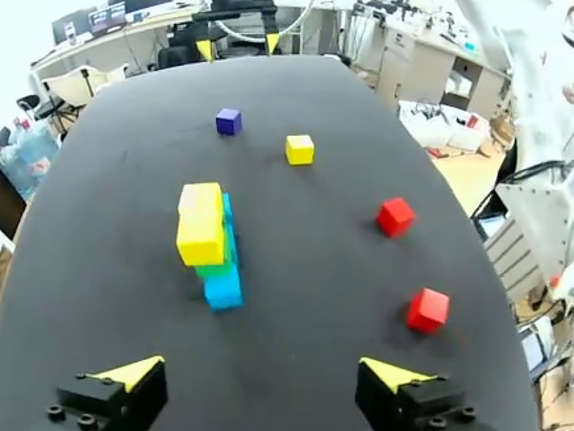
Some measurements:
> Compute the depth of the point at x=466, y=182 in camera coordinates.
approx. 66.0 inches
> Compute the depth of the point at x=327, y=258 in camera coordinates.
approx. 11.4 inches
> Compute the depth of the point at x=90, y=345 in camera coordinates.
approx. 8.0 inches
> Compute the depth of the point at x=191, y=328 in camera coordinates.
approx. 9.0 inches
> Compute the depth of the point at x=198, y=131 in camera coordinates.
approx. 17.0 inches
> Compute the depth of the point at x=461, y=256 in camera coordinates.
approx. 12.1 inches
